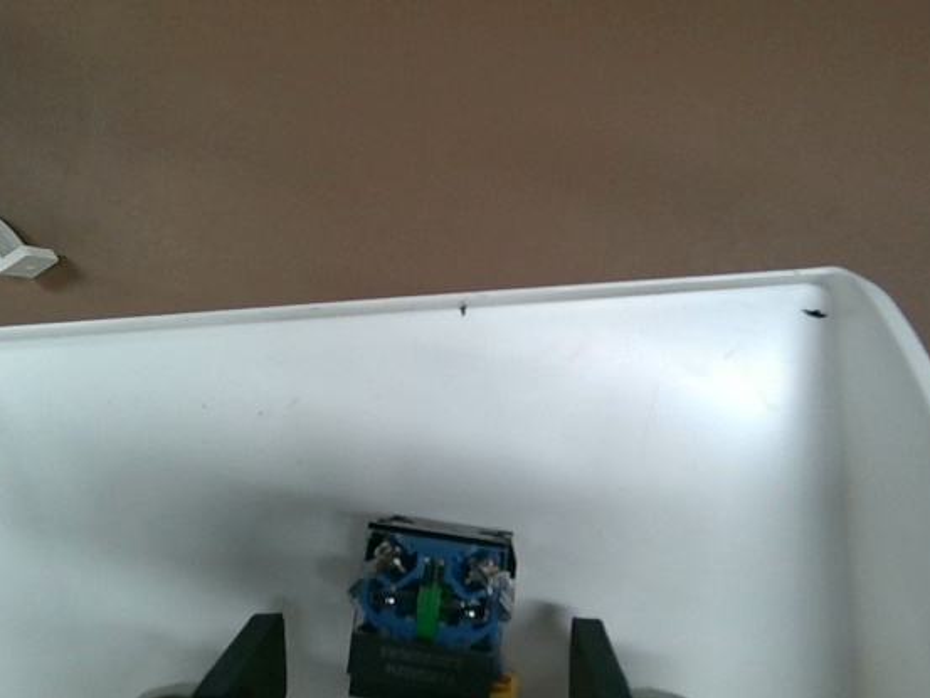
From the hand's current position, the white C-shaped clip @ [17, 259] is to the left.
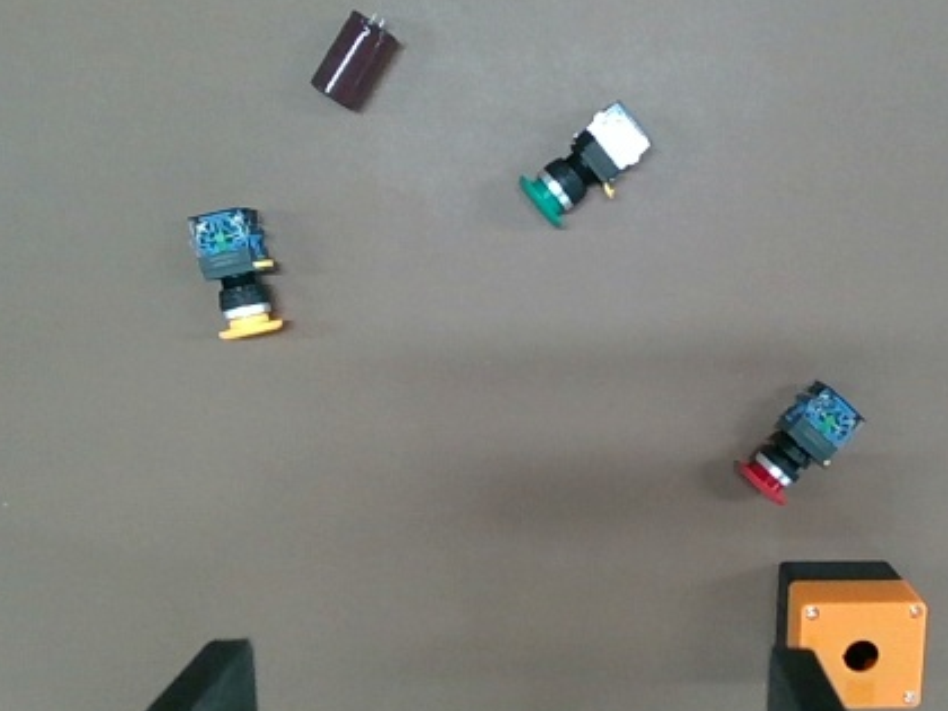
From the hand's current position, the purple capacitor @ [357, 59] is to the left.
